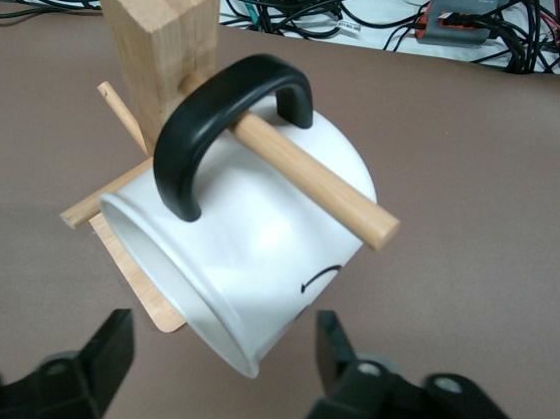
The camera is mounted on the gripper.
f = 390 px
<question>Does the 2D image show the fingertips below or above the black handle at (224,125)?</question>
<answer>below</answer>
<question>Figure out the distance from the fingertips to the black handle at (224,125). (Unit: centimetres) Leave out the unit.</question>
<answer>9.7</answer>
